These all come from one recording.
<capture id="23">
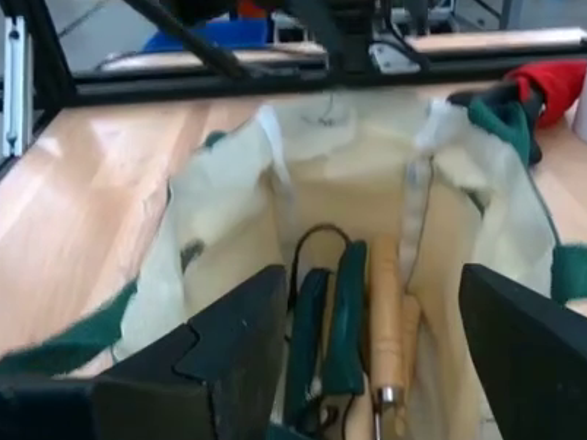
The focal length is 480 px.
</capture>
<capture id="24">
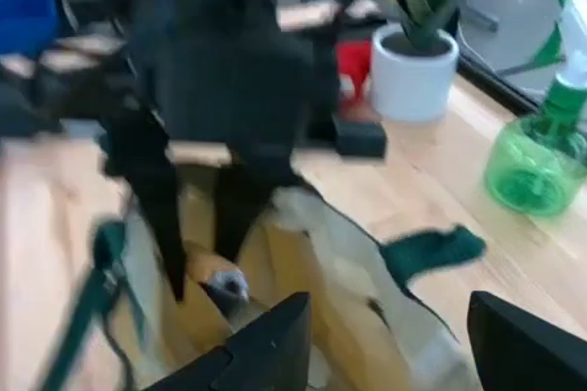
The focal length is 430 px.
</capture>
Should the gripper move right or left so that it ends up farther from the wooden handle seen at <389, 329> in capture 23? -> Left
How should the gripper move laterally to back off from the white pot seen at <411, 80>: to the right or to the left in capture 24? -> Left
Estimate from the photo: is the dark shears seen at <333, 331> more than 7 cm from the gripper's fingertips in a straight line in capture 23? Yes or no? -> Yes
